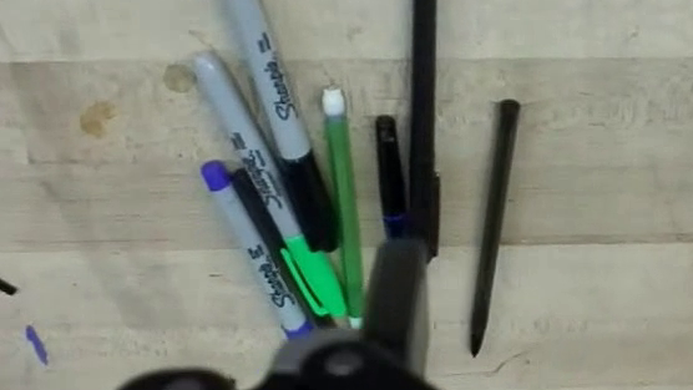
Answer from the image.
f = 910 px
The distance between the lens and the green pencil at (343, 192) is 0.380 meters.
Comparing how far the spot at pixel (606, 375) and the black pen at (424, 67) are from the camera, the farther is the spot at pixel (606, 375).
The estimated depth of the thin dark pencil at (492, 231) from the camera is 0.390 meters.
